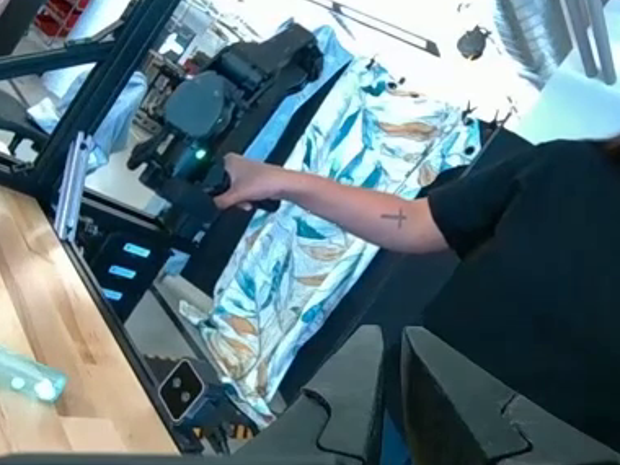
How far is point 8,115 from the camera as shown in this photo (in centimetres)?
204.0

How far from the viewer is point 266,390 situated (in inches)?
100.11

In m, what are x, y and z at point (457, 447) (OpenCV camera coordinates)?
(0.019, 0.028, 0.066)

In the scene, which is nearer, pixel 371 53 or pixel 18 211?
pixel 18 211

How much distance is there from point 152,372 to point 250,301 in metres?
2.329

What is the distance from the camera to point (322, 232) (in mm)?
2738

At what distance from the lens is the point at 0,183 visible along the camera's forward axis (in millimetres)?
709

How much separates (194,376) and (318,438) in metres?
0.431

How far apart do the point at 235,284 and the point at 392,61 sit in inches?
61.77

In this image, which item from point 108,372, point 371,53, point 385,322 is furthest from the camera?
point 371,53

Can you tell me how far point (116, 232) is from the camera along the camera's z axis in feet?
2.728

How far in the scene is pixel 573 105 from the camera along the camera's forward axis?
9.277ft

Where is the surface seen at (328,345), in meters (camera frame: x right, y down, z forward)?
(0.092, 0.533, 2.475)

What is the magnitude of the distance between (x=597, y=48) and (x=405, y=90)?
1.142 m

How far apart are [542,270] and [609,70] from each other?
2.728m

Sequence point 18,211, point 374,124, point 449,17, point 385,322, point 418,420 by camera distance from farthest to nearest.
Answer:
point 449,17, point 374,124, point 385,322, point 18,211, point 418,420

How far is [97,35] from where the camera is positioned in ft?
2.284

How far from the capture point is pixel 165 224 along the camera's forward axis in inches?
36.34

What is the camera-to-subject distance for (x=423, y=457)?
0.270ft

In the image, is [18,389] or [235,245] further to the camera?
[235,245]

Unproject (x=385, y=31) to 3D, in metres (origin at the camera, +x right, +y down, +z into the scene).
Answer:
(0.482, -1.255, 3.347)

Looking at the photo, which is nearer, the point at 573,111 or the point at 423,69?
the point at 573,111

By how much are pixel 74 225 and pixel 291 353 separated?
193.8 centimetres
